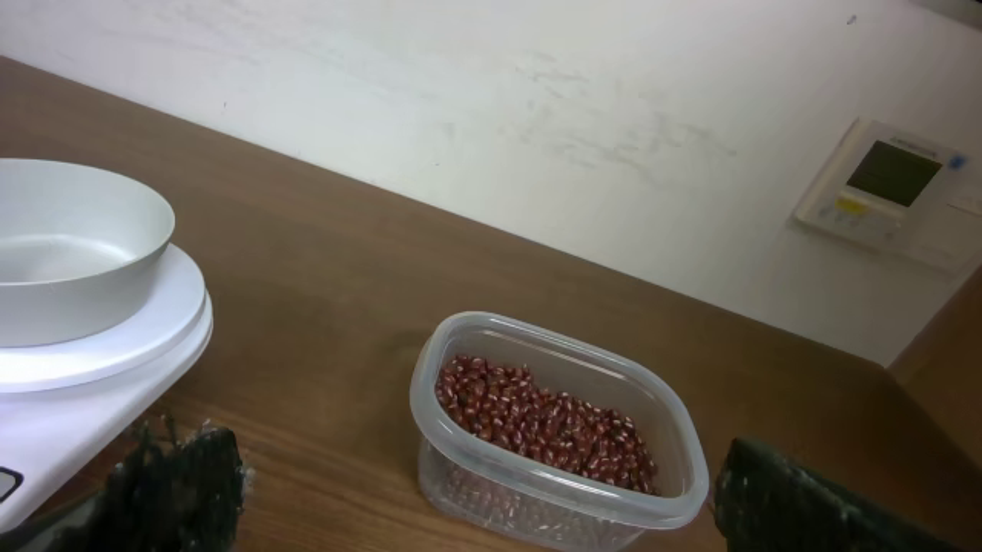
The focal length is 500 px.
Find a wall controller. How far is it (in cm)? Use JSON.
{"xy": [892, 198], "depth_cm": 55.7}
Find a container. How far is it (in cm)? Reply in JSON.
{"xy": [86, 223], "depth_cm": 29.4}
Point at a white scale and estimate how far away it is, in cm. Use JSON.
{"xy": [83, 384], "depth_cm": 23.7}
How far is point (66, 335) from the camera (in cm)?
23.4
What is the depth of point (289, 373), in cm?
32.1
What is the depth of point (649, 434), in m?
0.306
